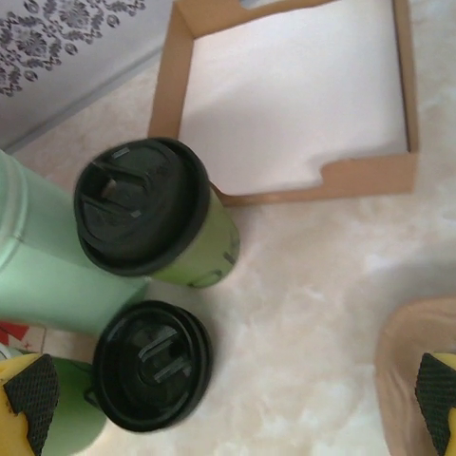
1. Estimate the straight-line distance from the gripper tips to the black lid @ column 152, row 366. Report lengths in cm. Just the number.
20.6
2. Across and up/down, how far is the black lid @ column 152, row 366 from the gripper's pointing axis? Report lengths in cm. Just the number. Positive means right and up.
(-6.2, -13.9)
